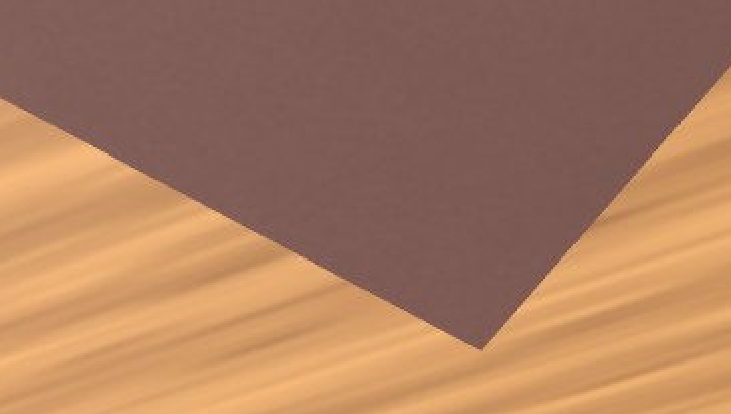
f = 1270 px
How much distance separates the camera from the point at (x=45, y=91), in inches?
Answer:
4.0 in.
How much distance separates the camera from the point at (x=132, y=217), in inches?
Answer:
7.0 in.
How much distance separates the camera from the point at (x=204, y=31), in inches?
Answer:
4.0 in.
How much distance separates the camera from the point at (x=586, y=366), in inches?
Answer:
7.6 in.
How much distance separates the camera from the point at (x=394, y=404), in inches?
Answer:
7.7 in.
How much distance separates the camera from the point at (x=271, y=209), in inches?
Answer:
4.3 in.
